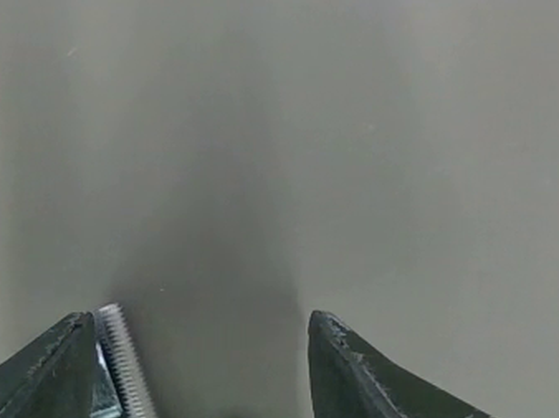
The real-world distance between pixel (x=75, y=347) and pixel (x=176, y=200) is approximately 4.8 cm.
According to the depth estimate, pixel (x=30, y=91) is 15.3 cm from the camera.
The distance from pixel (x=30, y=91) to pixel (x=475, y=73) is 11.1 cm.
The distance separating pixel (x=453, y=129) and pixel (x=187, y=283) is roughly 7.7 cm.
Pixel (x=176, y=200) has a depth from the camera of 15.7 cm.
